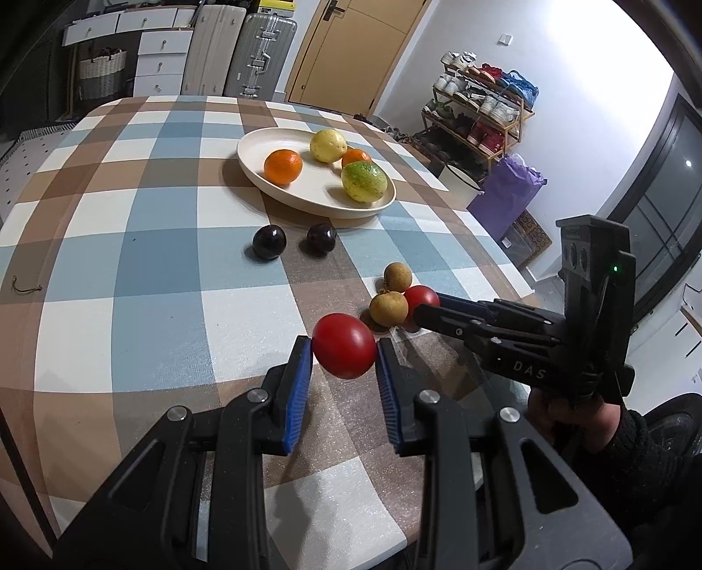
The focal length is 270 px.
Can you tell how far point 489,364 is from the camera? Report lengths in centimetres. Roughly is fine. 13
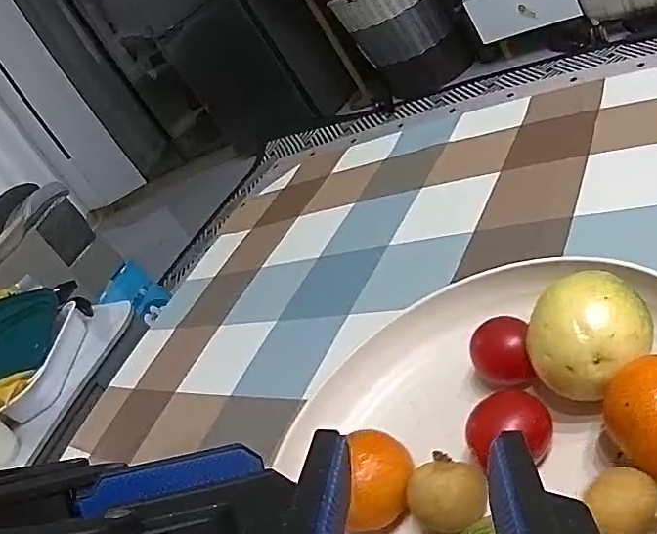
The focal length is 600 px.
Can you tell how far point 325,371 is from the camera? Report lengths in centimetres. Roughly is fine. 33
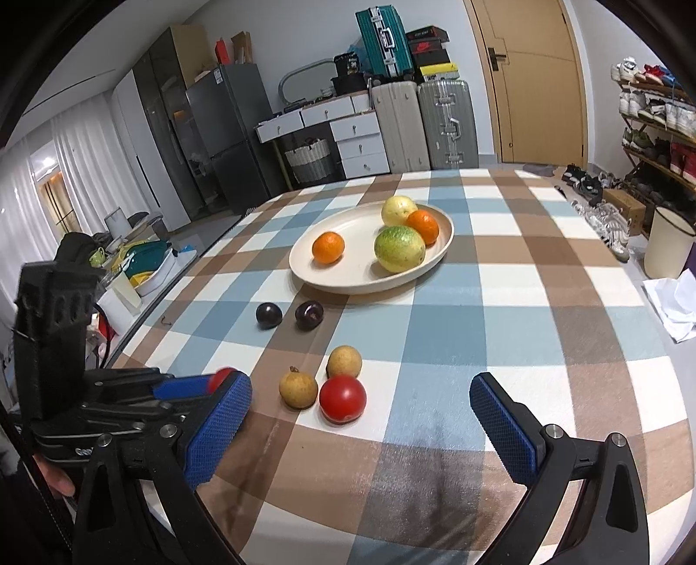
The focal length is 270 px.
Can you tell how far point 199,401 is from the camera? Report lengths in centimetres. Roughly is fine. 14
